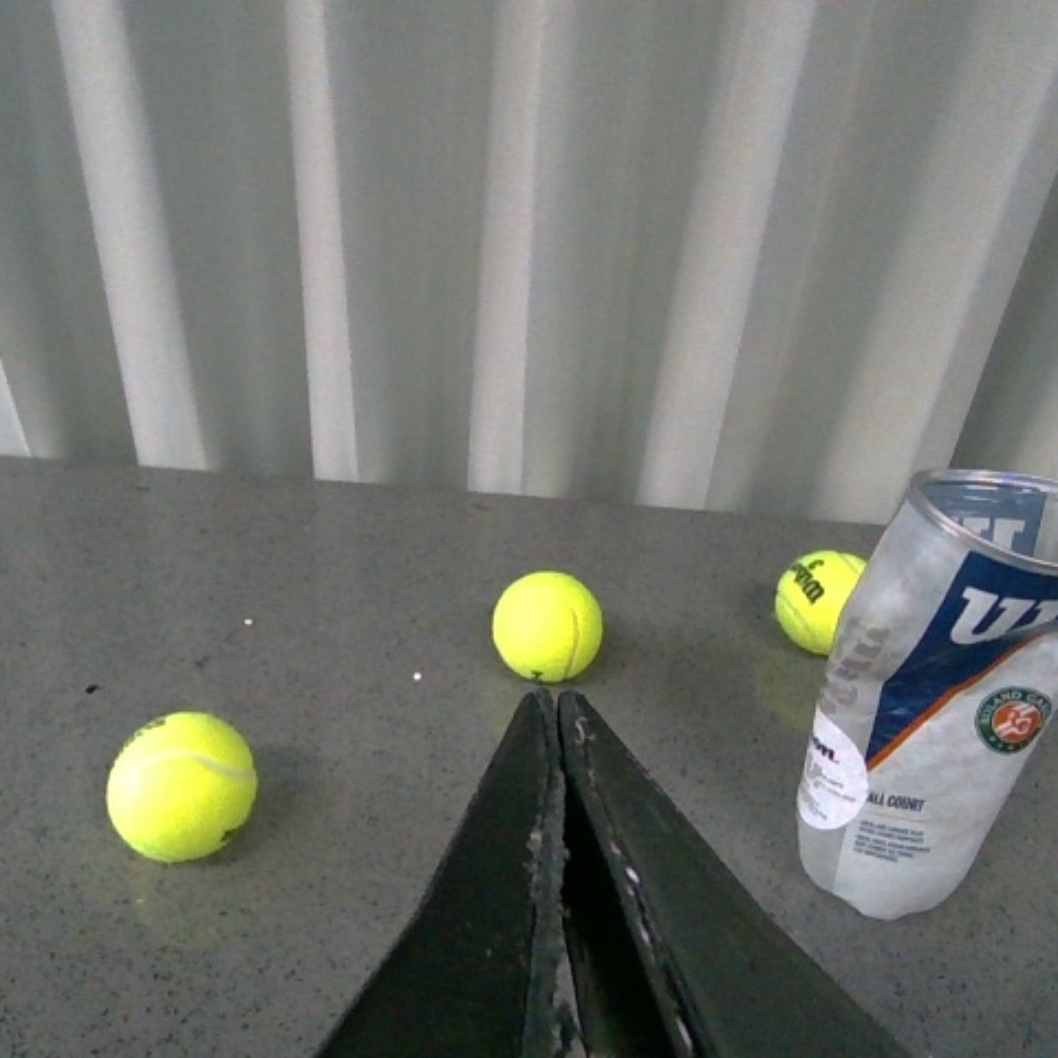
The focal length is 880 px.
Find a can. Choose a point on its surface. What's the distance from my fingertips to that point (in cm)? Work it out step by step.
Where the fingertips would meet: pixel (537, 728), depth ≈ 10.2 cm
Can: pixel (973, 622), depth ≈ 32.3 cm
Ahead = object depth - fingertip depth = 32.3 - 10.2 = 22.1 cm
Right of the fingertips ≈ 18.1 cm
Down from the fingertips ≈ 0.8 cm
Distance = sqrt(ahead^2 + right^2 + down^2) = sqrt(22.1^2 + 18.1^2 + 0.8^2) = 28.6 cm
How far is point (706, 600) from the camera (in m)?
0.635
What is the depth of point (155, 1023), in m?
0.348
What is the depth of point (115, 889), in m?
0.401
